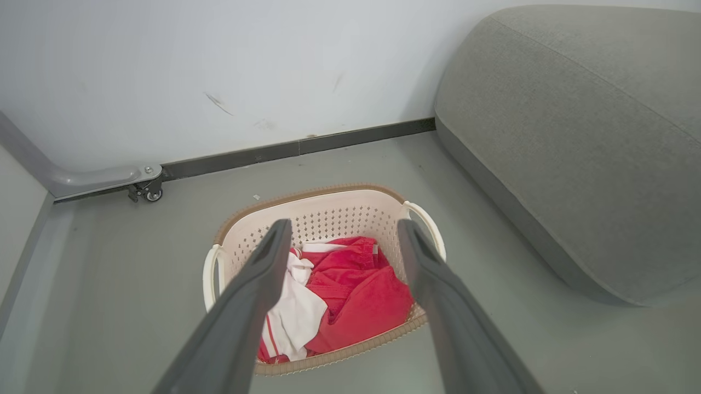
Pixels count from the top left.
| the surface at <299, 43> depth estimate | 49.5 centimeters. |
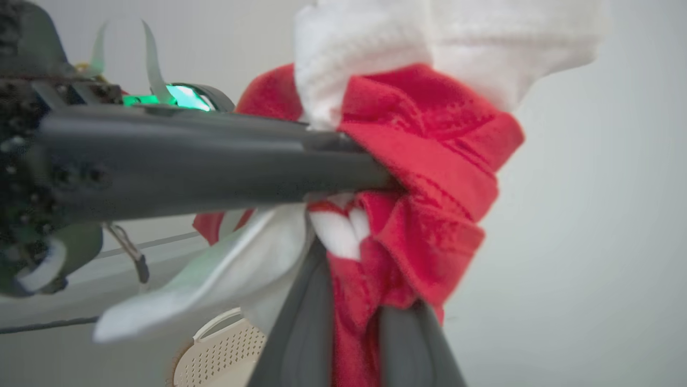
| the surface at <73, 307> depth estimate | 53.9 centimeters. |
